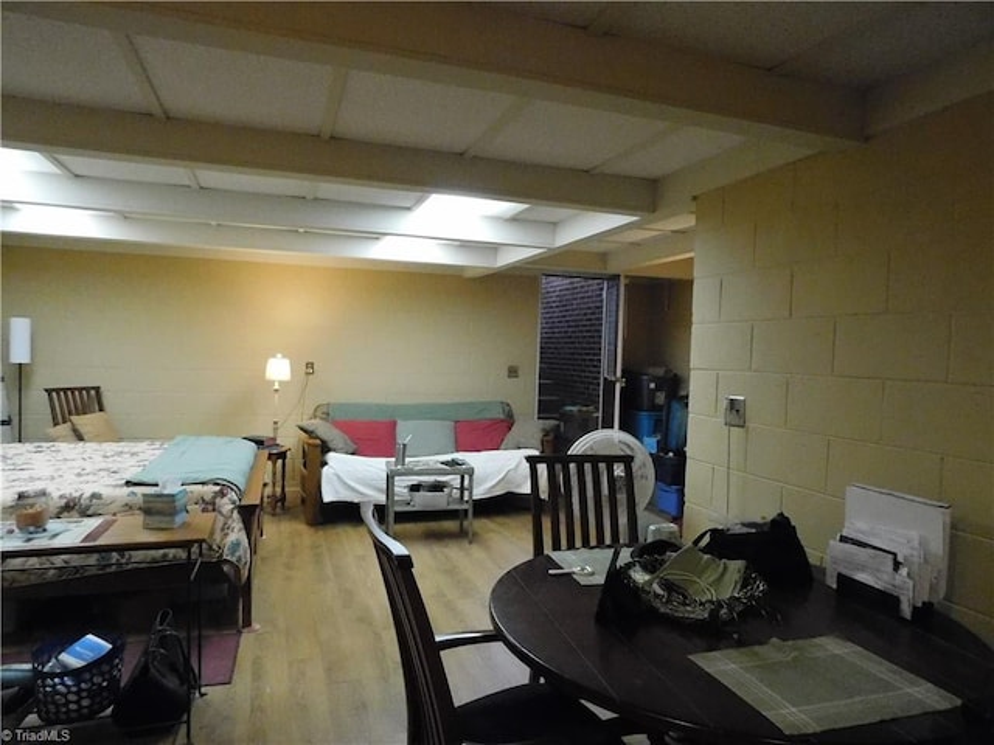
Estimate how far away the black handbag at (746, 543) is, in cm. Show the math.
Edges: (694, 545), (803, 545)
Physical size ≈ 30.5 cm
Size in pixels = 803 - 694 = 109 px
Focal length ≈ 590 px
Depth = focal length * physical size / size in pixels = 590 * 30.5 / 109 = 165.1 cm
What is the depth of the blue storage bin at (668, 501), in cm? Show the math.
Edges: (669, 484), (669, 517)
Physical size ≈ 27.7 cm
Size in pixels = 517 - 484 = 33 px
Depth = focal length * physical size / size in pixels = 590 * 27.7 / 33 = 495.2 cm
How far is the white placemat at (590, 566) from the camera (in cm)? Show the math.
Edges: (548, 555), (631, 553)
Physical size ≈ 25.3 cm
Size in pixels = sqrt((631 - 548)^2 + (555 - 553)^2) = 83 px
Depth = focal length * physical size / size in pixels = 590 * 25.3 / 83 = 179.8 cm
